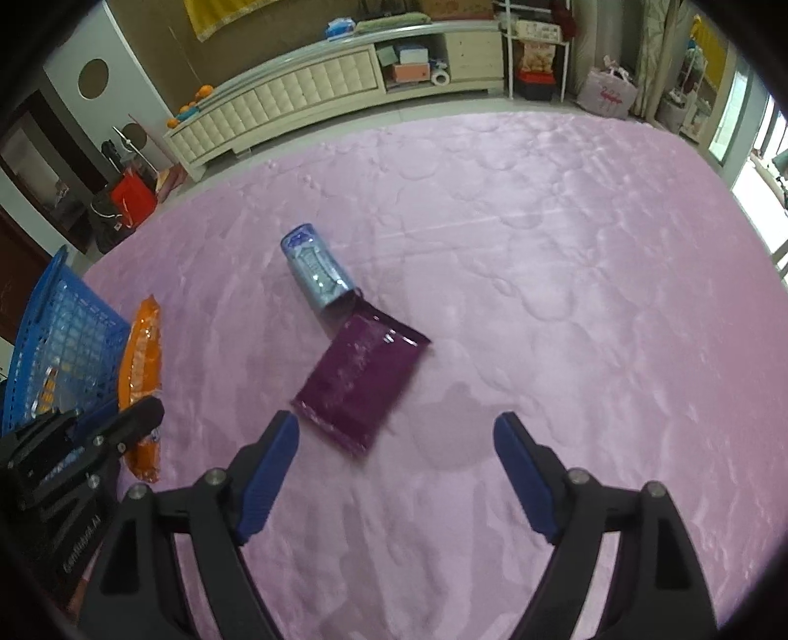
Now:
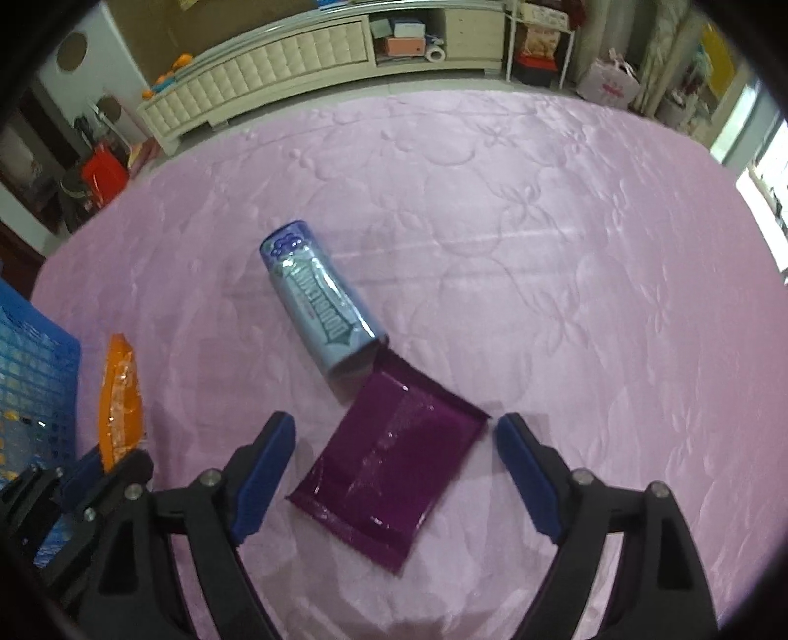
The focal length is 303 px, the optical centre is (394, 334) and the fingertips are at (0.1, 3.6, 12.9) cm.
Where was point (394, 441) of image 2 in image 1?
[363, 359]
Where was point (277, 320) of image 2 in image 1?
[290, 290]
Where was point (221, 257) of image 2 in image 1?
[253, 252]
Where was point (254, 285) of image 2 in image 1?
[277, 269]
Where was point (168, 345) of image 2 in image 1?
[210, 315]
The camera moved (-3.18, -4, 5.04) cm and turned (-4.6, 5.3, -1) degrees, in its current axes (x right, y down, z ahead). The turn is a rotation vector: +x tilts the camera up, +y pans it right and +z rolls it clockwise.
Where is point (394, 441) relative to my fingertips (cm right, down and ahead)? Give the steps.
Match in image 1: (363, 359)
Lens distortion: small
With the camera's turn undone = (363, 359) rotated by (4.6, -5.3, 1) degrees = (334, 334)
Disparity in y = 334 - 441 = -107 px
Pixels from centre = 334 - 334 = 0 px
Depth = (focal length * move down - pixels from centre * move ahead) / disparity = (303 * (-4) - 0 * 5.04) / (-107) = (-1212 - 0) / (-107) = -1212 / (-107) = 11.3 cm
Right of the camera ~ 0.0 cm
Down from the camera ~ 4.2 cm
From the fingertips = (right, down, depth) - fingertips = (0.0, 4.2, 11.3) - (0.1, 3.6, 12.9) = (-0.1, 0.6, -1.6) cm
Between the fingers? yes
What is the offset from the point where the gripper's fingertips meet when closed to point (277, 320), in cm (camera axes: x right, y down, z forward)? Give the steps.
Match in image 1: (290, 290)
Lens distortion: small
With the camera's turn undone = (290, 290) rotated by (4.6, -5.3, 1) degrees = (257, 260)
Disparity in y = 260 - 320 = -60 px
Pixels from centre = 260 - 334 = -74 px
Depth = (focal length * move down - pixels from centre * move ahead) / disparity = (303 * (-4) - (-74) * 5.04) / (-60) = (-1212 - (-372.96)) / (-60) = -839.04 / (-60) = 14.0 cm
Right of the camera ~ -5.7 cm
Down from the camera ~ -0.7 cm
From the fingertips = (right, down, depth) - fingertips = (-5.7, -0.7, 14.0) - (0.1, 3.6, 12.9) = (-5.8, -4.3, 1.1) cm
Between the fingers? no
